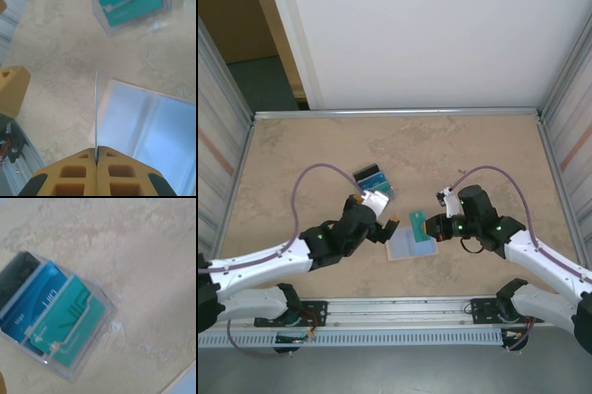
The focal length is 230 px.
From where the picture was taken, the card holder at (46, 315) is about 24.4 centimeters away.
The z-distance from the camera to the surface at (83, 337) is 26.6 centimeters.
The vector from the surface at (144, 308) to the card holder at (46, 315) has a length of 12.1 centimeters.
